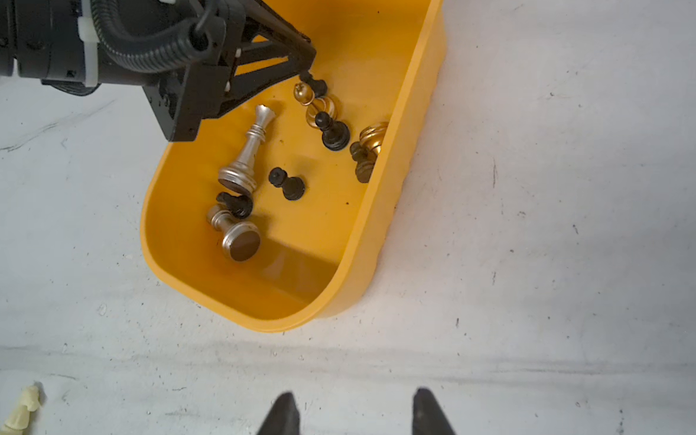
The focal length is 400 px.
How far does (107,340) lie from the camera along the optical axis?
0.342 metres

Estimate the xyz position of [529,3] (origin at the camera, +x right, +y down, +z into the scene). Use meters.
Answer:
(0.126, -0.138, 0.264)

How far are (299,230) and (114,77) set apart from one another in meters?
0.145

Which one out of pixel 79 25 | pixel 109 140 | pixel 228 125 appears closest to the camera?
pixel 79 25

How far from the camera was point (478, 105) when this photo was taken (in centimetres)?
26.0

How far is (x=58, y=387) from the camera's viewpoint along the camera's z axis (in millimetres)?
351

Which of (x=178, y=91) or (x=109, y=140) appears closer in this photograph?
(x=178, y=91)

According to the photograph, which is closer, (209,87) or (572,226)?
(209,87)

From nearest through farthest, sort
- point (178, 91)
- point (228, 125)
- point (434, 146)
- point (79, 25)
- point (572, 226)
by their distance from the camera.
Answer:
point (79, 25), point (178, 91), point (572, 226), point (434, 146), point (228, 125)

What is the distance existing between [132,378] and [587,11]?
1.339 ft

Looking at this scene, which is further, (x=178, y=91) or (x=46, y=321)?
(x=46, y=321)

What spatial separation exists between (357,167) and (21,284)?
14.95 inches

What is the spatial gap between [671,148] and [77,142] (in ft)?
1.756

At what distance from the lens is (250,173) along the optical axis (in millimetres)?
303

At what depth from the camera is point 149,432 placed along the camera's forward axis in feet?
0.983

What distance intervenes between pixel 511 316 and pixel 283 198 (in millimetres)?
173

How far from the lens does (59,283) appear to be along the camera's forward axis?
0.389 meters

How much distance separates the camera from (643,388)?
7.51 inches

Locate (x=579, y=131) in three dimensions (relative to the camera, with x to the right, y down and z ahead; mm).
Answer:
(137, -48, 230)

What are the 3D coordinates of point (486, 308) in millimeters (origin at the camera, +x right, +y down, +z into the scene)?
(78, 47, 227)

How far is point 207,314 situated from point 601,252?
26.3 cm

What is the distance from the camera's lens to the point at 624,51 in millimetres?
231

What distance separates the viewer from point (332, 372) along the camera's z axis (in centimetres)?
25.5
